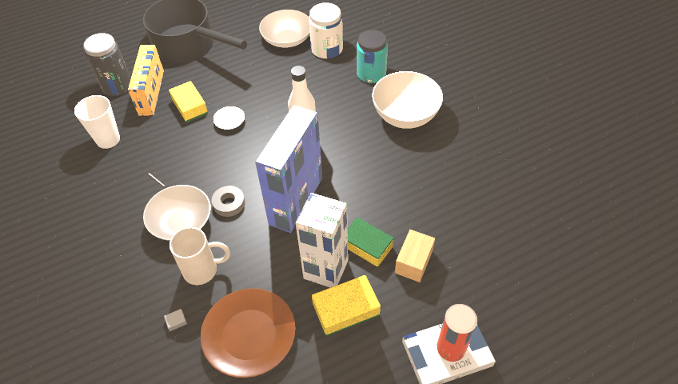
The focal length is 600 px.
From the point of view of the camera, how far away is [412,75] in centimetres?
148.1

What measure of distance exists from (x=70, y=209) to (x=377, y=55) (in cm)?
80.2

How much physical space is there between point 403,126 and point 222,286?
55.4 centimetres

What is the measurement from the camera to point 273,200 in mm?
1207

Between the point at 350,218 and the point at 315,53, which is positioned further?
the point at 315,53

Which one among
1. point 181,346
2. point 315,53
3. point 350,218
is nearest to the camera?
point 181,346

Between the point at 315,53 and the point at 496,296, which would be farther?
the point at 315,53

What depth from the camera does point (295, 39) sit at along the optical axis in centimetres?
165.7

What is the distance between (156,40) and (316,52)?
1.377 ft

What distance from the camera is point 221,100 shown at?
1.528 metres

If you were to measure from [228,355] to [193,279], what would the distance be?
174 mm

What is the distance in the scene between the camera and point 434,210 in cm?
131.0

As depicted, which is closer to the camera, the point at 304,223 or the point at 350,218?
the point at 304,223

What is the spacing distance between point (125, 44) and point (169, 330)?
894 mm

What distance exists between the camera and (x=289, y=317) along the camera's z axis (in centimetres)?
114.8

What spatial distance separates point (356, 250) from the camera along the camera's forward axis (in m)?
1.235

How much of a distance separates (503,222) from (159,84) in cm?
93.1

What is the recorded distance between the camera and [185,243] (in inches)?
47.26

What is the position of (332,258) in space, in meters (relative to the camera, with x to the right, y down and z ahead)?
(-0.013, 0.123, 1.105)

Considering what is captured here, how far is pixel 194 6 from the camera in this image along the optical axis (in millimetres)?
1652

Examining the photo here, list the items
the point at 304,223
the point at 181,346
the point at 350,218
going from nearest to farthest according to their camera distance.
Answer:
1. the point at 304,223
2. the point at 181,346
3. the point at 350,218

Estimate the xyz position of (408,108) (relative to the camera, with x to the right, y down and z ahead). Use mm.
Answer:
(173, -209, 1490)

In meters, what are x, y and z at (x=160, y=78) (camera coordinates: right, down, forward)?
(-0.468, -0.296, 1.564)
